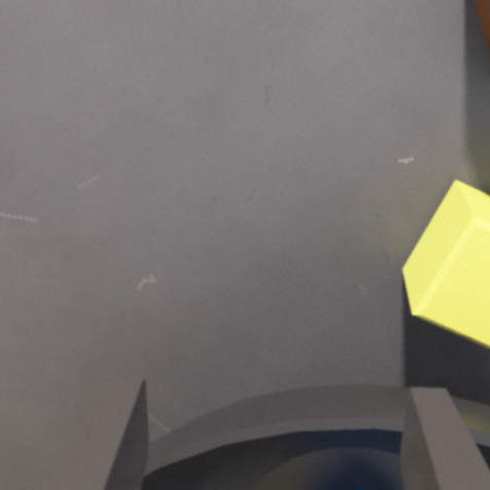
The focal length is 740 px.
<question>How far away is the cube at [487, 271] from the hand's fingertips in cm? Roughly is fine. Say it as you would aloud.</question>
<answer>nine centimetres</answer>
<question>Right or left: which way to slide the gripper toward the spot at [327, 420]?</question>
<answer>right</answer>
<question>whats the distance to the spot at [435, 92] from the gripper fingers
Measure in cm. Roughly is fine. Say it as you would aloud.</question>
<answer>eleven centimetres</answer>
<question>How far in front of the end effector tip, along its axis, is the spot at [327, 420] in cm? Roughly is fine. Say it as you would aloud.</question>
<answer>four centimetres</answer>
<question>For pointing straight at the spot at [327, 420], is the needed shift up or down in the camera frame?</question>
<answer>down</answer>
